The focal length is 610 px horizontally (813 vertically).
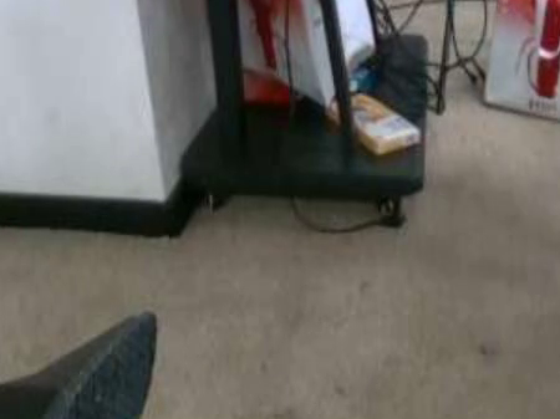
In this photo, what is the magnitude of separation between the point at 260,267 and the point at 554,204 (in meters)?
0.546

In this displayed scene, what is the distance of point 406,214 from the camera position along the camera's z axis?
41.78 inches

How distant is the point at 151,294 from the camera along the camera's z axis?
3.041 ft

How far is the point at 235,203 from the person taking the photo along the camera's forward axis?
112.2cm

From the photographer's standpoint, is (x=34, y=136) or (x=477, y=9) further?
(x=477, y=9)

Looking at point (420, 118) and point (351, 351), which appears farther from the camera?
point (420, 118)

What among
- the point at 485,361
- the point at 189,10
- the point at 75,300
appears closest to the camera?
the point at 485,361

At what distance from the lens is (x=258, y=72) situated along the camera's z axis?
1232 mm

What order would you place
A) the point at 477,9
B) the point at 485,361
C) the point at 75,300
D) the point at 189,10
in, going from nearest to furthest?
the point at 485,361 < the point at 75,300 < the point at 189,10 < the point at 477,9

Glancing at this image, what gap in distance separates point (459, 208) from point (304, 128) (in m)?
0.310

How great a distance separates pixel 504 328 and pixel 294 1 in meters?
0.540

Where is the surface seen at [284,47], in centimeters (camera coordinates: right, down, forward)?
(1.2, -21.9, 114.8)

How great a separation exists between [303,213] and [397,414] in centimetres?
42.6

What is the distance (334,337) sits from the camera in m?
0.823

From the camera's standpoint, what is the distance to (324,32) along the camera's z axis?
3.466 feet

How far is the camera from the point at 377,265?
94.6 cm

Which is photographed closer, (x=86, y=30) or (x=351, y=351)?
(x=351, y=351)

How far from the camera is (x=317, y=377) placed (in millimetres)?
765

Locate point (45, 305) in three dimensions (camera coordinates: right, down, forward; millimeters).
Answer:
(-343, 109, 929)

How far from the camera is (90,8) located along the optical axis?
0.945 metres

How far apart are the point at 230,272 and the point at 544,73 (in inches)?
31.38

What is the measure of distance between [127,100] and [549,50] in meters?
0.867

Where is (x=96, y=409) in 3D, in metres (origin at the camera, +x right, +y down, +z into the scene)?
(-0.028, 0.023, 0.095)
